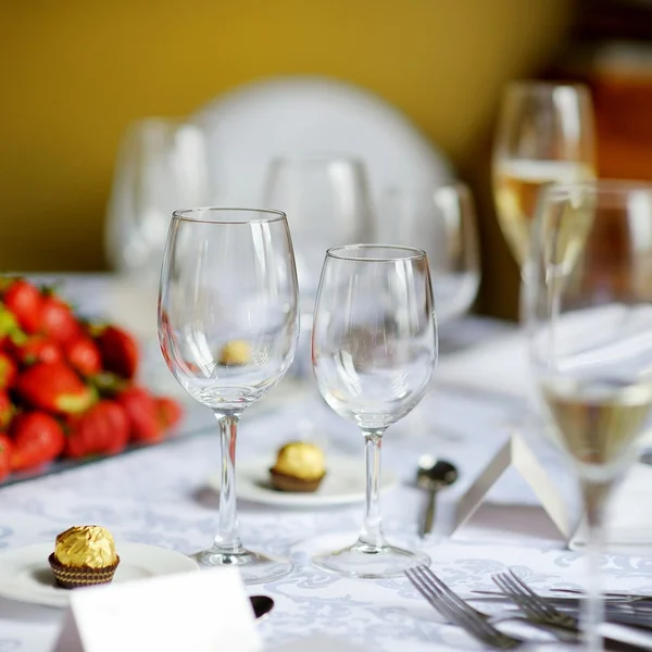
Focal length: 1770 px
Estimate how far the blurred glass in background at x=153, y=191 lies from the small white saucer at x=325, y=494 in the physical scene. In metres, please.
Straight line: 0.523 m.
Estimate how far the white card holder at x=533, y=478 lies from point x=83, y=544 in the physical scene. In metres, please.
Straight line: 0.290 m.
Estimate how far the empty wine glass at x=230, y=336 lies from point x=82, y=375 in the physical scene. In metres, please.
Straight line: 0.274 m.
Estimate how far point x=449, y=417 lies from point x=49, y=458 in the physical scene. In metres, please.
Straight line: 0.336 m.
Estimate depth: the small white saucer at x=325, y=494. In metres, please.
The depth is 1.126 m.
